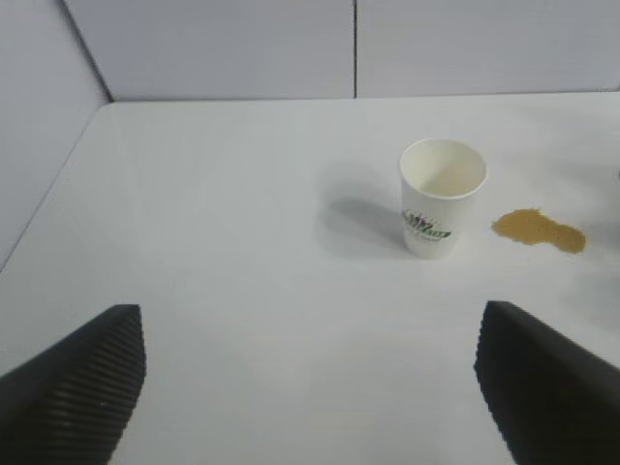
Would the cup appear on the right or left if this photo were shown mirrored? left
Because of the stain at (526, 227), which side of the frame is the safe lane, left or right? left
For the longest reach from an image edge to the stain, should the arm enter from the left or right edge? left
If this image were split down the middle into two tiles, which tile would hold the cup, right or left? right
